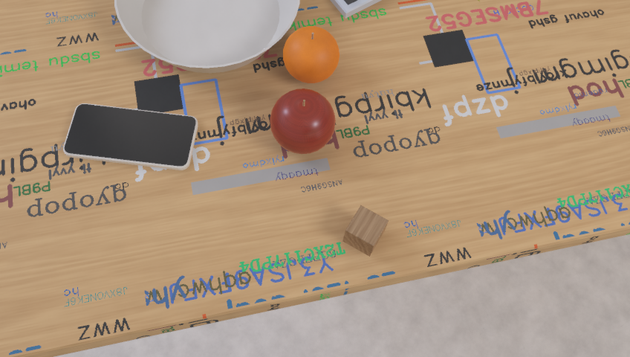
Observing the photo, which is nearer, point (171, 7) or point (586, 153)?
point (586, 153)

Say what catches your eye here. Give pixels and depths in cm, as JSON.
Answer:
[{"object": "block", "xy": [365, 230], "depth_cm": 72.0}]

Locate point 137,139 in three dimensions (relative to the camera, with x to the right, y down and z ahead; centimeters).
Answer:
(-21.5, -4.7, 78.7)

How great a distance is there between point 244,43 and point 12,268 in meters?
0.396

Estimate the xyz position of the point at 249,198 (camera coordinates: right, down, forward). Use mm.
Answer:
(-77, 23, 770)

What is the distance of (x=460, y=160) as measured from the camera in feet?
2.644

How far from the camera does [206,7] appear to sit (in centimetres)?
88.5

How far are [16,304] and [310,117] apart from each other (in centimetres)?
37.9

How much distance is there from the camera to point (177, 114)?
81.5 cm

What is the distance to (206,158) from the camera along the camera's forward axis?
790 mm

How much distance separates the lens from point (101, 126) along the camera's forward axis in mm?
793

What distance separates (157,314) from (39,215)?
0.604 feet

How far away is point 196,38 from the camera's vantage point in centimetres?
86.2

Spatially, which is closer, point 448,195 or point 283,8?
point 448,195

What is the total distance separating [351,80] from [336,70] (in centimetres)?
2.6

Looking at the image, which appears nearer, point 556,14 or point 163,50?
point 163,50

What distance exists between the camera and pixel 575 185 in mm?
799

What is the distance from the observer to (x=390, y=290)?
1.625 metres
